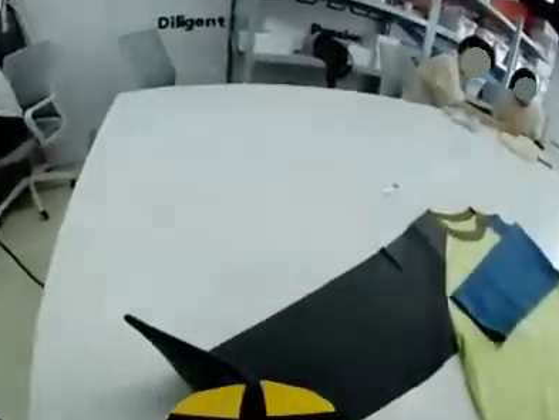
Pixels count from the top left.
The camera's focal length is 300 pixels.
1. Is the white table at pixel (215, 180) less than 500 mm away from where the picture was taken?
yep
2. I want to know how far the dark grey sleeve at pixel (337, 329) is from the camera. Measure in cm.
24.0 cm
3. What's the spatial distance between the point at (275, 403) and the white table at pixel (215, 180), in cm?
34.8 cm
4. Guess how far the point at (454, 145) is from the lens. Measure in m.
0.737 m
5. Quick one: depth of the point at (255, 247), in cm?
31.0 cm
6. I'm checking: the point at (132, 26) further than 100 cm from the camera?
yep
